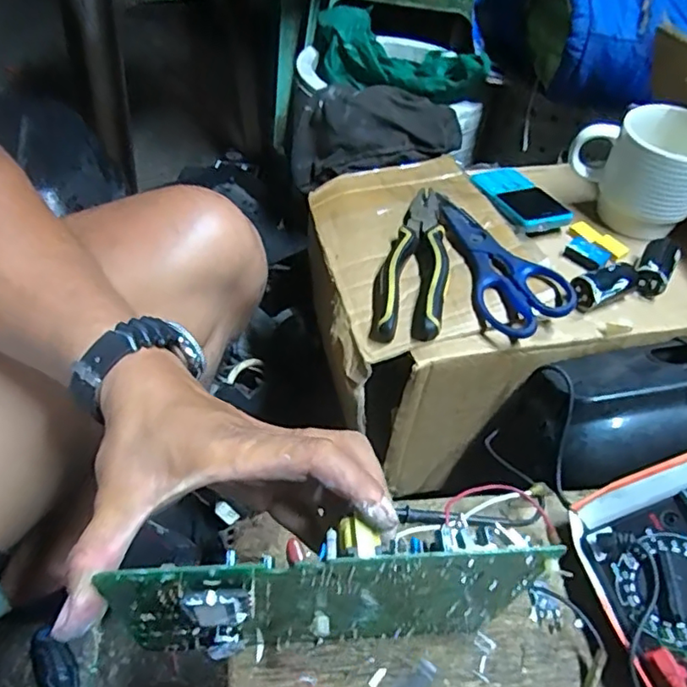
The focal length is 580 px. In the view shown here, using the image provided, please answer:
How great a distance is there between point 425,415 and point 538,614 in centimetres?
18.0

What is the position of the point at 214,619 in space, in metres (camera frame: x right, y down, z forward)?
(-0.061, 0.130, 0.274)

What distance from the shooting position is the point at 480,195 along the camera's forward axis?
605 millimetres

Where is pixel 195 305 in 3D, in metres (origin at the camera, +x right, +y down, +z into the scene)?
(-0.111, -0.028, 0.435)

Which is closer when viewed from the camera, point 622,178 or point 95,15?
point 622,178

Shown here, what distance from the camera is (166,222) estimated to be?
1.420 ft

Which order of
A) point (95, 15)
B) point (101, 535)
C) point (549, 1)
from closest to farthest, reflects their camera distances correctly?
point (101, 535)
point (549, 1)
point (95, 15)

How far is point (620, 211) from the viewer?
22.13 inches

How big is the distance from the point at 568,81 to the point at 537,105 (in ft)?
0.52

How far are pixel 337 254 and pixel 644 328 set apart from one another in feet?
0.92

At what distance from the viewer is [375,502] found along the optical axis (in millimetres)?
260

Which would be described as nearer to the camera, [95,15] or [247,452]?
[247,452]

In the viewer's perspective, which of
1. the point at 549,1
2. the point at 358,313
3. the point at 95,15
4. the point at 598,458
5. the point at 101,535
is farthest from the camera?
the point at 95,15

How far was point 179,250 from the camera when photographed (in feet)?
1.42

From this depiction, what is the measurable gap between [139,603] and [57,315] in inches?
6.78

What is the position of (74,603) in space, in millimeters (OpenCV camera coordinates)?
(-111, 107, 241)

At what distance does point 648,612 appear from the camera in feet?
1.17

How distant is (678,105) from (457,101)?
0.30 metres

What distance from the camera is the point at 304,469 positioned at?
267mm

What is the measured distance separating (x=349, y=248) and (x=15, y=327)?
313 mm

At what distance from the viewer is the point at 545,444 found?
1.539ft

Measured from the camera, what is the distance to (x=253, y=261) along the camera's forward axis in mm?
484

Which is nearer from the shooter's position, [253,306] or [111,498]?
[111,498]
